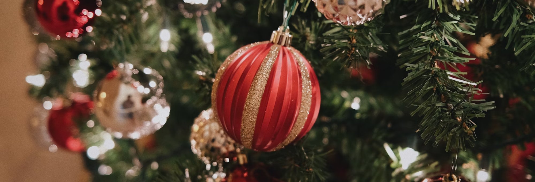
I need to know: is the silver glitter ornament seen at <131, 101> over 31 inches from the camera?
Options: No | Yes
No
Where along the depth axis is the red ball ornament seen at <266, 94>, counting from the camera?
Options: 10.7 inches | 6.9 inches
10.7 inches
The spot at pixel <258, 112> or the spot at pixel <397, 19>, farther from camera?
Options: the spot at pixel <258, 112> | the spot at pixel <397, 19>
the spot at pixel <397, 19>
